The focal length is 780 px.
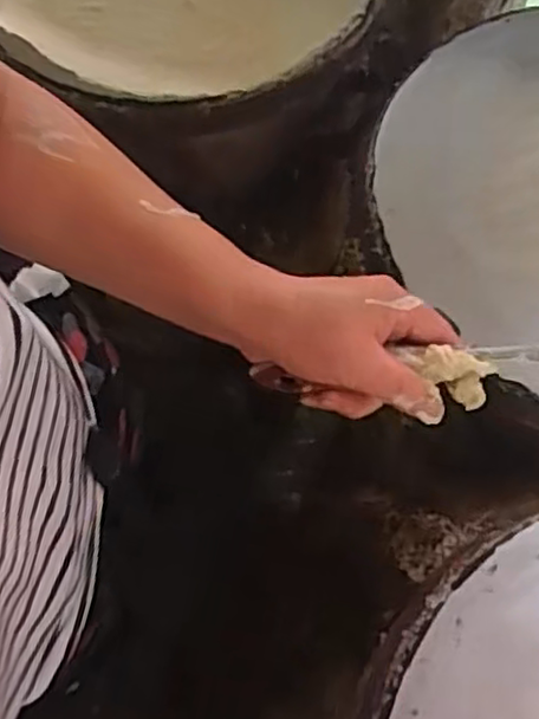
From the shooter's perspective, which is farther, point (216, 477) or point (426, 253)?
point (216, 477)

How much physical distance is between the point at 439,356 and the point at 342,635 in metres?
0.963

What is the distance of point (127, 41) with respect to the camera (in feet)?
2.161

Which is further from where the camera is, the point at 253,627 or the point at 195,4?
the point at 253,627

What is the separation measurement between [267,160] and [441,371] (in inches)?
13.84

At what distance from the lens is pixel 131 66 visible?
0.647m

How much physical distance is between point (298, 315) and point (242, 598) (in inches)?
37.74

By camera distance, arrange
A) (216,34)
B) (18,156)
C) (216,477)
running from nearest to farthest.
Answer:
(18,156), (216,34), (216,477)

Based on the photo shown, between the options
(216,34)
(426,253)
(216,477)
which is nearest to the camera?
(426,253)

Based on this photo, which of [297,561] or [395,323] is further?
[297,561]

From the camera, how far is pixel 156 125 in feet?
2.130

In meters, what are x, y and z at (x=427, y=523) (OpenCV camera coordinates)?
(0.202, 0.206, 0.991)

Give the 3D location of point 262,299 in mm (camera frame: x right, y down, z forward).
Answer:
(-3, -32, 402)

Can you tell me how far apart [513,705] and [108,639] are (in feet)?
2.869

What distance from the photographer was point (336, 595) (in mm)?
1248

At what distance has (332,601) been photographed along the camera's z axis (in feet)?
4.107

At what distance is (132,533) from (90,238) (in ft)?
2.862

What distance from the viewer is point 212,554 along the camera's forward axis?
1.236 m

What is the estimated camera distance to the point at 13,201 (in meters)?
0.409

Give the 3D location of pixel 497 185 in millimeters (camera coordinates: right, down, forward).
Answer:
(177, -136, 589)

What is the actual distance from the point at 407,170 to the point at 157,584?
2.814 feet

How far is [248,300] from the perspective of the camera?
402 millimetres

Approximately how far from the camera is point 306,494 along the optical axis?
1.390 metres
